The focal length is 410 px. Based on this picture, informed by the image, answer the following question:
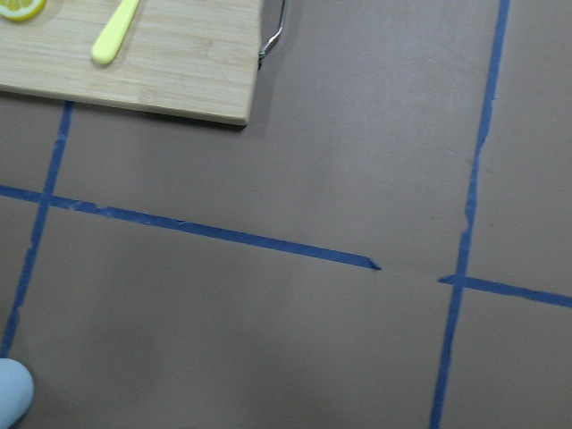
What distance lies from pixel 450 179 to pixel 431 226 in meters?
0.05

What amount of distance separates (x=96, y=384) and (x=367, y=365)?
246mm

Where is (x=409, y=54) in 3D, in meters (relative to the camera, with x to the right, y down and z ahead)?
(0.120, -0.155, 0.405)

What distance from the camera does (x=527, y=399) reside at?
371 millimetres

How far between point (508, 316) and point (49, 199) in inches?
17.39

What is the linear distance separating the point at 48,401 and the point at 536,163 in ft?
1.65

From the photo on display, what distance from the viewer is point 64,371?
0.37 metres

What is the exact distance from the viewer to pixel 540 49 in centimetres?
40.7

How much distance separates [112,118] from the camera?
0.40m

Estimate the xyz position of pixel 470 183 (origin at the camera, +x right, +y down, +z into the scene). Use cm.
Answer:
(17.4, -2.8, 39.2)

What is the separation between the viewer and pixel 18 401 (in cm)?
34.4

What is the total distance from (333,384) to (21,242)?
318mm

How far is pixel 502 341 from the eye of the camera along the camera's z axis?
377 mm

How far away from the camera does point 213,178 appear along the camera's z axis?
1.287 ft

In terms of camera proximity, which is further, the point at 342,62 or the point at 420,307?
the point at 342,62

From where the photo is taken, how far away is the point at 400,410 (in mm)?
370

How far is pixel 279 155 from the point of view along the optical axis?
39.5 centimetres

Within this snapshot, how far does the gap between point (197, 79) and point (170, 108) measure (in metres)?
0.04

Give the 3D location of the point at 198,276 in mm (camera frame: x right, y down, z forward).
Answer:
(-82, 59, 383)
